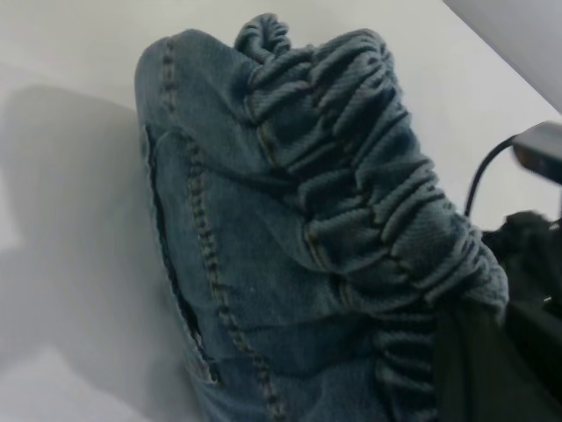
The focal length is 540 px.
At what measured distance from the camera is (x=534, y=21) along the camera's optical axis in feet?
2.171

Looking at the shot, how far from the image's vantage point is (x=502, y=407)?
0.084 meters

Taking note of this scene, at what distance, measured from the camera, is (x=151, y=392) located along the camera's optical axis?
32.0cm

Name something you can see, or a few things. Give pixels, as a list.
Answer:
- gathered elastic waistband [369, 203]

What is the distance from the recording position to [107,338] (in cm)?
30.7

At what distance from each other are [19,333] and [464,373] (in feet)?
0.827

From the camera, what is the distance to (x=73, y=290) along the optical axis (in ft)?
0.968

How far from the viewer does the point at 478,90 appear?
22.17 inches

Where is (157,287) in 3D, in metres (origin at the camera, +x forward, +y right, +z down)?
(0.324, -0.078, 0.042)

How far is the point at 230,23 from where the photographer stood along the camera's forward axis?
1.207 ft

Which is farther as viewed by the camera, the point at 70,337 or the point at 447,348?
the point at 70,337

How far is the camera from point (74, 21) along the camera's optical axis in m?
0.301

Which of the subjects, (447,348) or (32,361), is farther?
(32,361)

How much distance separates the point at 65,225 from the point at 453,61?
0.407 metres

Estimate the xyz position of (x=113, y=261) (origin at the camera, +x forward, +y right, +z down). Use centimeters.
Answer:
(30.9, -9.9, 2.5)

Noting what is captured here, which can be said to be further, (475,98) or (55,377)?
(475,98)

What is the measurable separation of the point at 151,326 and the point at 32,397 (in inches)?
2.79

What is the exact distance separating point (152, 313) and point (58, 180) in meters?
0.093
